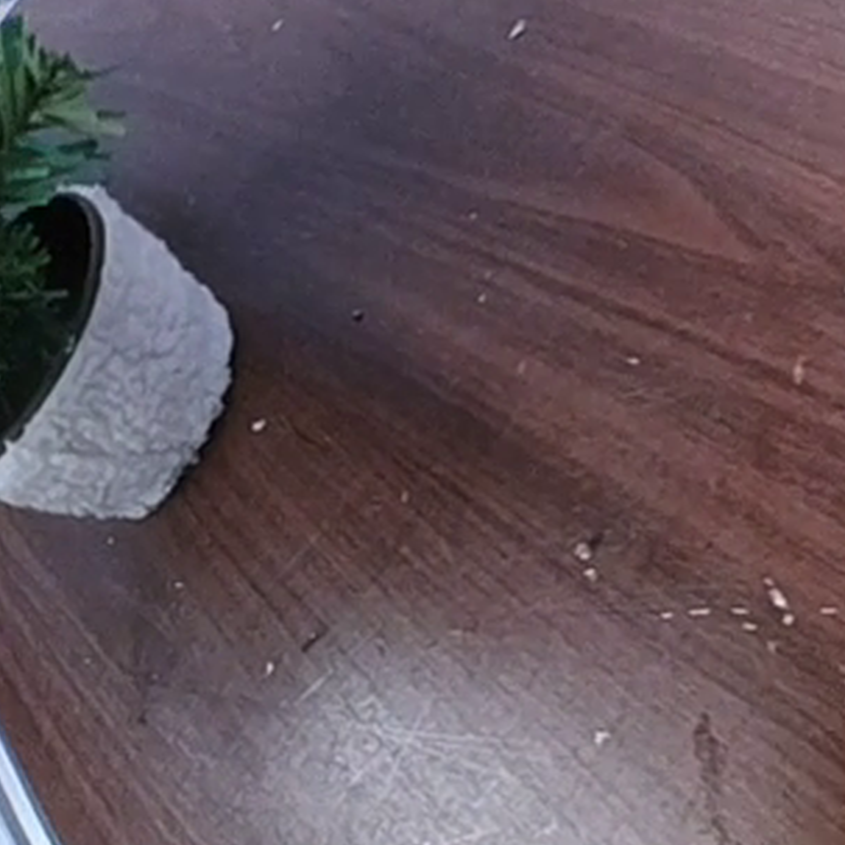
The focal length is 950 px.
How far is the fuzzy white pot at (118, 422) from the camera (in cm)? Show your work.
Physical size: about 9.3 cm
Edges: (18, 507), (172, 254)
Size in the image = sqrt((172 - 18)^2 + (507 - 254)^2) = 296 px
Depth = focal length * physical size / size in the image = 950 * 9.3 / 296 = 29.8 cm
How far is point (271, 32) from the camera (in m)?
0.381
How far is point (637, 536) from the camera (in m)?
0.215
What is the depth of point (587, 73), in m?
0.274
